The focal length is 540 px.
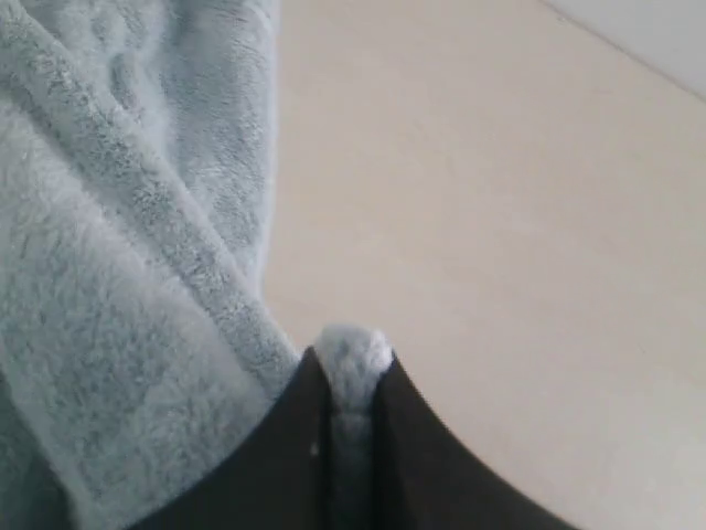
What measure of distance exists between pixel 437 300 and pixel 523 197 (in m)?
0.075

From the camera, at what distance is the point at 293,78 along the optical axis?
0.877 feet

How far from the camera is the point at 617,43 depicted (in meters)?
0.323

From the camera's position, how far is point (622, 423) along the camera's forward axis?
28.7 cm

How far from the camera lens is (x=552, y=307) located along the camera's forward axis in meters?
0.286

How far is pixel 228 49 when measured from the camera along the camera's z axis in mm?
252

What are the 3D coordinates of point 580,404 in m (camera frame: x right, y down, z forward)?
(0.118, 0.084, 0.283)

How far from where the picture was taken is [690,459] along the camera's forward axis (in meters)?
0.294

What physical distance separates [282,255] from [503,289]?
11.5 centimetres

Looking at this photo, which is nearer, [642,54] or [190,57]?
[190,57]

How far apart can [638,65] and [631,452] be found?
21.6cm

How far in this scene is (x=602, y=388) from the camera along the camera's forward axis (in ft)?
0.942

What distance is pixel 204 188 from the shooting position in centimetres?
23.6

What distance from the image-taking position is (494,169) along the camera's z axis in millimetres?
289

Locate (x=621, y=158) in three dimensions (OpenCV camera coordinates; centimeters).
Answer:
(15.3, -4.7, 31.0)

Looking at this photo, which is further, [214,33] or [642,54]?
[642,54]

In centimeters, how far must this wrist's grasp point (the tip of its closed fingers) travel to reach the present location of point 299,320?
13.4

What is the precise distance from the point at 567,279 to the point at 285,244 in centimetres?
15.1

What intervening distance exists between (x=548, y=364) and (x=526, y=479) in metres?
0.057

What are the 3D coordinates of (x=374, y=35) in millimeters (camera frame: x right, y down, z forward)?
(12, -106, 282)

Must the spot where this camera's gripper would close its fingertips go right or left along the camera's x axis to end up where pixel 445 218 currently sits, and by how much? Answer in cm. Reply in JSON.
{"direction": "right", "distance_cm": 4.8}

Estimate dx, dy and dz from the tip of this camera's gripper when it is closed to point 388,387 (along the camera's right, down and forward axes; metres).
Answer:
(0.007, -0.006, -0.023)

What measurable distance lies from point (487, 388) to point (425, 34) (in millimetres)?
185

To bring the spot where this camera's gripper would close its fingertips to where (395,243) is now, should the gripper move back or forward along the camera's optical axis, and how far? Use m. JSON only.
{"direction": "forward", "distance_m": 0.149}
